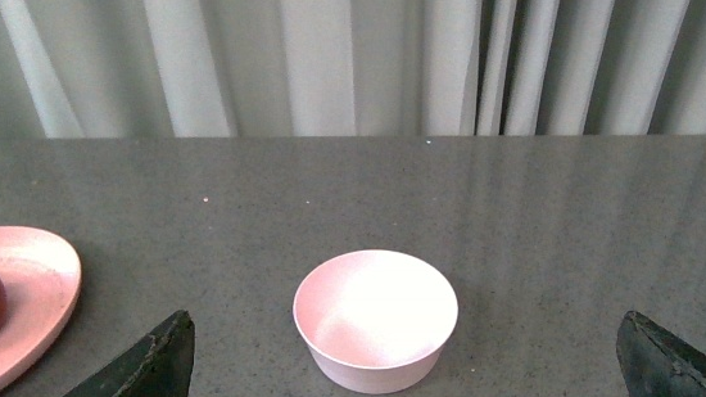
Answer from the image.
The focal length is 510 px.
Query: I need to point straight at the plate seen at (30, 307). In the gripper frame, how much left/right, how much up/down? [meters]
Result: left 0.289; down 0.214
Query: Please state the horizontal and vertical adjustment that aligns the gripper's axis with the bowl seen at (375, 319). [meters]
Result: right 0.001; down 0.220
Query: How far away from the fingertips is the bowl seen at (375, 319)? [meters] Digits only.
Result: 0.330
